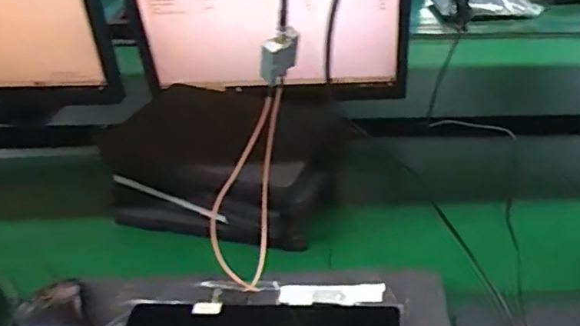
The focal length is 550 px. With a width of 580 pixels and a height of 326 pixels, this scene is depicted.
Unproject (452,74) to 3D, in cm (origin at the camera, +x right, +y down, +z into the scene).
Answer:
(30.8, -16.6, 99.5)

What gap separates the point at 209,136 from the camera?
83.7cm

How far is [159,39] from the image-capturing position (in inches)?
29.78

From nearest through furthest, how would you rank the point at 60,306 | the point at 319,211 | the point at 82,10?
the point at 60,306 → the point at 319,211 → the point at 82,10

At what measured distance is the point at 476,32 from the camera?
106.0 centimetres

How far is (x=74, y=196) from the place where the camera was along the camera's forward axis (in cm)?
87.5

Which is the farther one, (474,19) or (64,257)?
(474,19)

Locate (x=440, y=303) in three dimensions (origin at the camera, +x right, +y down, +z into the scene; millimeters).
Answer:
(150, 139, 534)

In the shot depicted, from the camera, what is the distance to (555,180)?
805mm

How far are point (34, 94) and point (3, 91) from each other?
37 millimetres

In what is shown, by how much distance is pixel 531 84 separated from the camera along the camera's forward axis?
1006 millimetres

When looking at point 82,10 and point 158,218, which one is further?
point 82,10

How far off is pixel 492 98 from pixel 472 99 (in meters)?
0.042

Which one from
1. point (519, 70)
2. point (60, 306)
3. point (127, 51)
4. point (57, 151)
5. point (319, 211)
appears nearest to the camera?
point (60, 306)

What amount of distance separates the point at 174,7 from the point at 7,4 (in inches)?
8.73

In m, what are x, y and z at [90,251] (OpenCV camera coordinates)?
(-0.217, 0.096, 0.662)

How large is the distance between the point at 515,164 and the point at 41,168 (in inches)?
27.35

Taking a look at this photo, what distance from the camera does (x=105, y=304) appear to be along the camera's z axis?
558mm

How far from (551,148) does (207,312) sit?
563 millimetres

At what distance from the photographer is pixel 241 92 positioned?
785 mm

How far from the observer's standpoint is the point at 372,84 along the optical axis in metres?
0.777

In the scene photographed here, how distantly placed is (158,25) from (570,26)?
829mm

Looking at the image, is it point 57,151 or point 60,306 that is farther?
point 57,151
